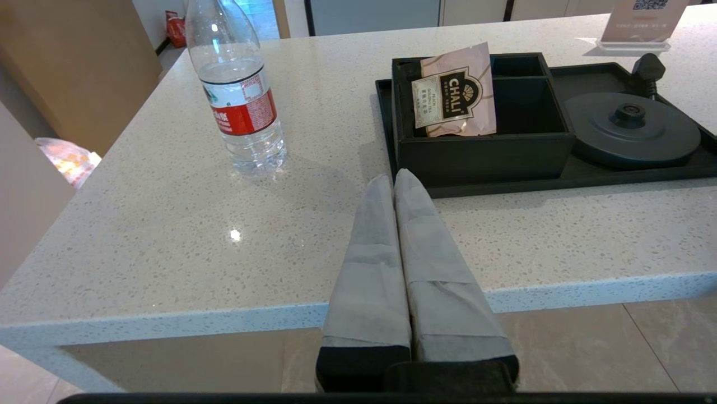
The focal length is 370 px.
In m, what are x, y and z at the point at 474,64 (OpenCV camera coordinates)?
(0.111, -0.139, 0.346)

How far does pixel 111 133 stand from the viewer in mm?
1961

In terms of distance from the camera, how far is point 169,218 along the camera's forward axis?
14.86 inches

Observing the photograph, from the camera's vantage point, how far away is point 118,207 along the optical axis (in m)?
0.395

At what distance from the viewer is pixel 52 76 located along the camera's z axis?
1.598 m

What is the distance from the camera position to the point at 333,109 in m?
0.512

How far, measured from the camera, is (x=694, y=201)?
1.147 ft

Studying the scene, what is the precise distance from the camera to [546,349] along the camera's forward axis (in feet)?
3.815

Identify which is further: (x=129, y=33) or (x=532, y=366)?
(x=129, y=33)

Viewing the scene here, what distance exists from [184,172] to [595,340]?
131.1 cm

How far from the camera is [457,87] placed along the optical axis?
352 mm

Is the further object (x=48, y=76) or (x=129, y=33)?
(x=129, y=33)

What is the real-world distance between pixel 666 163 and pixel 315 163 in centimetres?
36.9

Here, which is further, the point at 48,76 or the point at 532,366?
the point at 48,76

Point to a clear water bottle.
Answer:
(238, 95)

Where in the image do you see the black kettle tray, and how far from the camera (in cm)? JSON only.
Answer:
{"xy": [560, 183], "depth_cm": 36.2}

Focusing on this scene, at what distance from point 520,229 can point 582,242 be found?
5.3 centimetres

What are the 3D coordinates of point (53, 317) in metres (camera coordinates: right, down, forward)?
(-0.257, 0.090, 0.307)

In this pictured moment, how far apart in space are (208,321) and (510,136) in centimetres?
31.2
